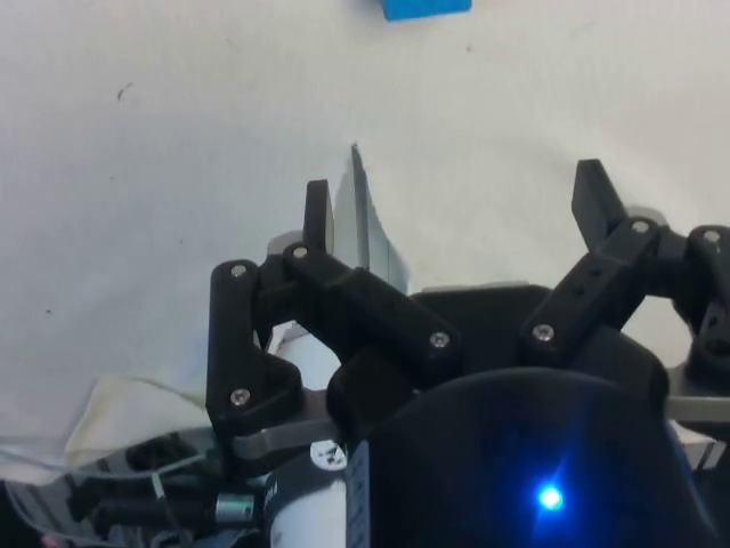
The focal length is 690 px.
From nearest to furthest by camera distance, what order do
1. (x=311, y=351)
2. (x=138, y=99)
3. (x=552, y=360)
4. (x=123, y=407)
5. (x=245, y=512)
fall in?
(x=552, y=360) → (x=138, y=99) → (x=311, y=351) → (x=123, y=407) → (x=245, y=512)

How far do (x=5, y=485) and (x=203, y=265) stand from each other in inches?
15.29

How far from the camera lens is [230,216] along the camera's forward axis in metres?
0.53

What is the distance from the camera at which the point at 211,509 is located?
28.62 inches

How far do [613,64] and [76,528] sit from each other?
72.2 cm

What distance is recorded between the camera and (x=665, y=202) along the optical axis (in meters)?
0.56

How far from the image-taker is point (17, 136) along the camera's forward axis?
1.527 feet

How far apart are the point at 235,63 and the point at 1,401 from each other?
1.305ft

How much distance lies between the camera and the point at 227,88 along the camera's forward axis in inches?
18.00

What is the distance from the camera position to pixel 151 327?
1.945 ft

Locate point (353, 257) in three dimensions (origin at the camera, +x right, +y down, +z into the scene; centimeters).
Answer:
(-1.2, -2.4, 56.2)

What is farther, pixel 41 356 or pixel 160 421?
pixel 160 421

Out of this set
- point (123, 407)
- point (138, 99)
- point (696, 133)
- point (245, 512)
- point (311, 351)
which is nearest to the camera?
point (138, 99)

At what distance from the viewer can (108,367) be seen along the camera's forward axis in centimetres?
62.0

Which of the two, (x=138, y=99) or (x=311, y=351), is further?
(x=311, y=351)

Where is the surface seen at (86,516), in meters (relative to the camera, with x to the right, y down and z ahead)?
(-0.308, 0.252, 0.766)

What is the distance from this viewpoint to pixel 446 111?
0.48 meters

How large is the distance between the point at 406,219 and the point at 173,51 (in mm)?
207

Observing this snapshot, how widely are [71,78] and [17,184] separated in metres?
0.10

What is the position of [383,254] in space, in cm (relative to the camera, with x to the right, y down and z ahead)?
(1.3, -2.6, 56.1)

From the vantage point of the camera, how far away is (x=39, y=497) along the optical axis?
0.75 m

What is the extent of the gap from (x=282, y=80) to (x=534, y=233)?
0.24 meters
